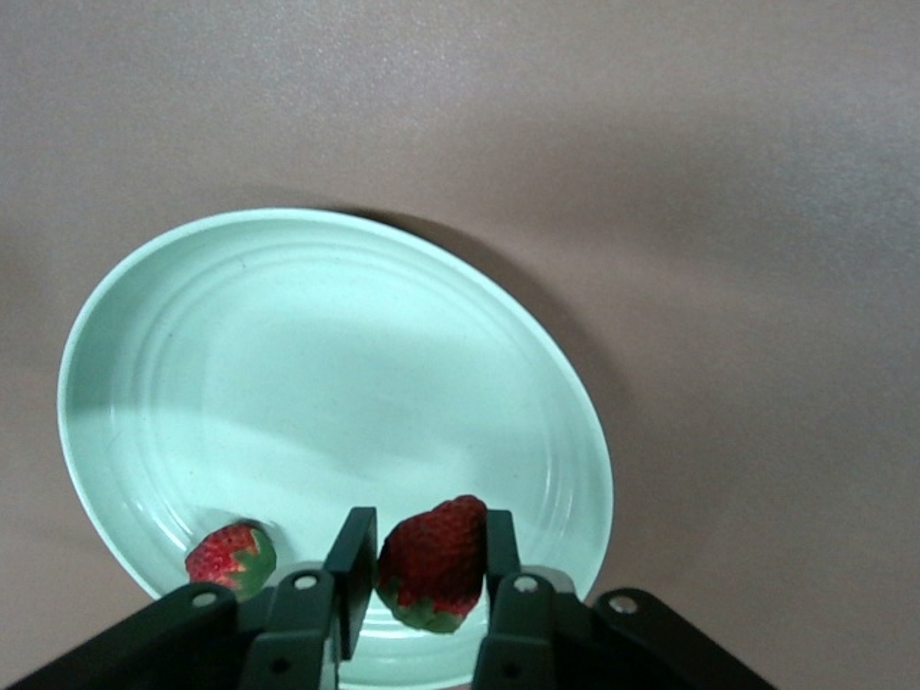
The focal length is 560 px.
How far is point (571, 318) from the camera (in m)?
0.183
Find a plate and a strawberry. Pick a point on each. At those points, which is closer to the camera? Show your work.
Plate: pixel (288, 361), depth ≈ 20.0 cm
Strawberry: pixel (431, 561), depth ≈ 14.1 cm
Compare the depths: 14.1 < 20.0
Closer to the camera: strawberry
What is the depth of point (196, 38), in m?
0.166
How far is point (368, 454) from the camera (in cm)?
21.1
